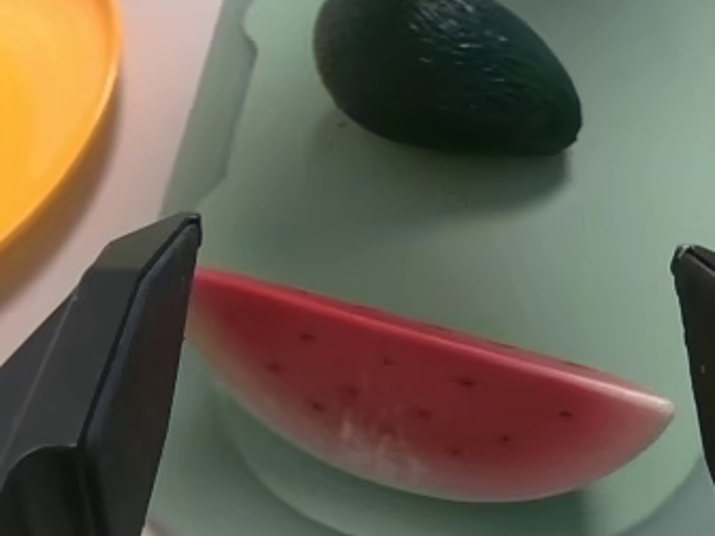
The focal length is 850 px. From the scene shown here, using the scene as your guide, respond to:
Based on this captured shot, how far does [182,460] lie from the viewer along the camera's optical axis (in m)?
0.276

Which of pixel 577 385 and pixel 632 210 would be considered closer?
pixel 577 385

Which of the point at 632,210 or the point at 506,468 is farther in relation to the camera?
the point at 632,210

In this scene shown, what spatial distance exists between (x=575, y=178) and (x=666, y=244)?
1.49 inches

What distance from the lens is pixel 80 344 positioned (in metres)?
0.092

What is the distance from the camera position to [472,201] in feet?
0.942

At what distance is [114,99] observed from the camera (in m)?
0.349

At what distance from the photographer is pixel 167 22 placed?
361mm

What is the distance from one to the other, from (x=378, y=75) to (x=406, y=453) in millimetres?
122

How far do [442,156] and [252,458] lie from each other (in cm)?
12.1

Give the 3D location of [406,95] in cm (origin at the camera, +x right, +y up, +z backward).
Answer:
(1.6, 5.7, -27.2)

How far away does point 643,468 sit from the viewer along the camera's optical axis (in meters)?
0.237

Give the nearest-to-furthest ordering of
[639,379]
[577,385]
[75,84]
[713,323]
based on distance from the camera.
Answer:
[713,323]
[577,385]
[639,379]
[75,84]

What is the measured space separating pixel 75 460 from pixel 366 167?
0.231 metres

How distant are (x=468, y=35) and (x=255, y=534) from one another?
0.167 meters

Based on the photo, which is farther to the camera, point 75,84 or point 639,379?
point 75,84

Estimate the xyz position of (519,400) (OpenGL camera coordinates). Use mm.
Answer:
(36, -29, -189)

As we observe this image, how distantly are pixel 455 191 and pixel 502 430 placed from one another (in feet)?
0.371

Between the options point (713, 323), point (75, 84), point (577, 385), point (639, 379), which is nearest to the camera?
point (713, 323)

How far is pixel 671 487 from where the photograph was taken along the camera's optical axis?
0.766 feet

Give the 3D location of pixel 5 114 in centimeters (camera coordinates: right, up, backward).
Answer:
(-14.8, 6.5, -35.3)

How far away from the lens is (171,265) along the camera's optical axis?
11.3cm

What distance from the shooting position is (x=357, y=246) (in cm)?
29.1
